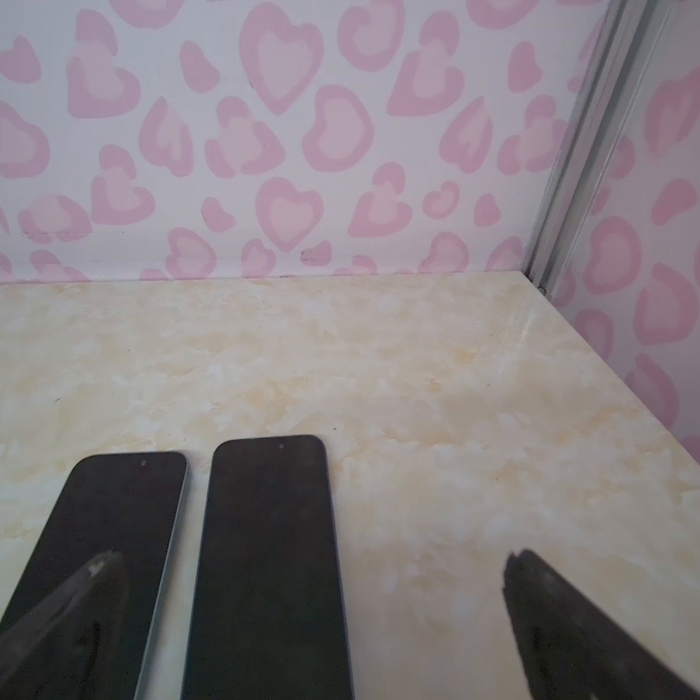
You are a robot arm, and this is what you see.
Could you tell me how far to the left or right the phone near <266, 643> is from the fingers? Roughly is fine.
left: 2 centimeters
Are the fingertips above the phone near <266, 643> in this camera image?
yes
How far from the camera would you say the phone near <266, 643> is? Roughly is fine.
17 centimeters
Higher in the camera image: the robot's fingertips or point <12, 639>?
the robot's fingertips
